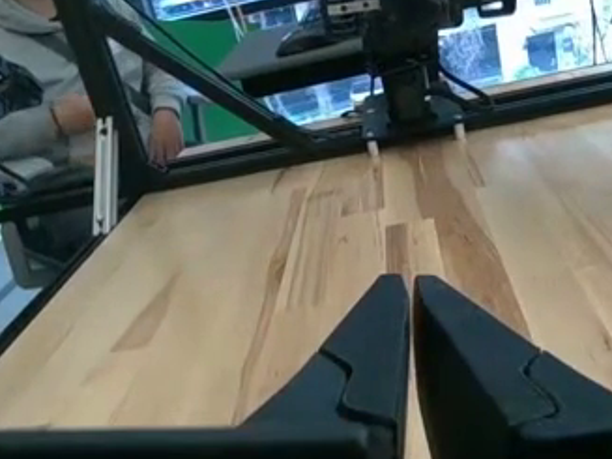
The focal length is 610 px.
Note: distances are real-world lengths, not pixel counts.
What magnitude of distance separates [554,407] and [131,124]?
78.5 cm

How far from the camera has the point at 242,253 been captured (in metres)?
0.582

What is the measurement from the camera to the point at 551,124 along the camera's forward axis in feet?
2.247

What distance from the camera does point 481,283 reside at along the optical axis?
0.433 meters

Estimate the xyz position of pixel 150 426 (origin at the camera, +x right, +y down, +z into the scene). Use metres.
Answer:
(-0.095, 0.122, 0.393)

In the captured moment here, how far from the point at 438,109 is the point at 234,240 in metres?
0.321

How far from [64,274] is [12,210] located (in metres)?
0.283

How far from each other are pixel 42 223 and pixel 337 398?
0.917 meters

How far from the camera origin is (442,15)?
499 millimetres

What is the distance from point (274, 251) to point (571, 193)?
0.900 ft

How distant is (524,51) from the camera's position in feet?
9.796

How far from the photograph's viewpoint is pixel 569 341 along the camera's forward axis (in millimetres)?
354

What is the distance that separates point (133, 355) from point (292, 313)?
0.123 m

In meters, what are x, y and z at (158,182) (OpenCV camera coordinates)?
(-0.193, -0.063, 0.819)

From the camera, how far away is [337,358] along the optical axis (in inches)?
2.86

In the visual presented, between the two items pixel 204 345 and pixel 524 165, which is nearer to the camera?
pixel 204 345

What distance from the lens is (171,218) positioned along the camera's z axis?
71.9cm

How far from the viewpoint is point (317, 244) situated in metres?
0.557

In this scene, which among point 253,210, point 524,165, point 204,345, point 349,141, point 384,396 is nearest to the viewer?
point 384,396

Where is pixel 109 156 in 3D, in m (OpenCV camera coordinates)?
(-0.243, -0.092, 0.773)

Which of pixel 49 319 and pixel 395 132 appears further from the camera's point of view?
pixel 395 132

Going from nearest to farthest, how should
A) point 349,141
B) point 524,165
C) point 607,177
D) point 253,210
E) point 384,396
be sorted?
point 384,396
point 607,177
point 524,165
point 253,210
point 349,141

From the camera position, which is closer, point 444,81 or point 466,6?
point 466,6
